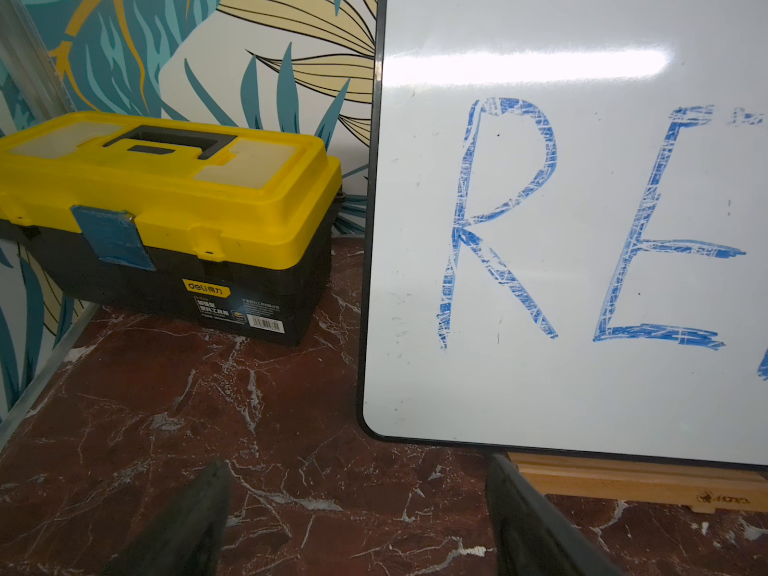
tool-frame planar fingertip move to the wooden stand located at (703, 488): 10.0 inches to the right and 5.6 inches down.
tool tip to the whiteboard located at (592, 310): 8.6 inches.
remaining stroke from the jaw tips to the wooden stand located at (703, 488): 3.3 inches.
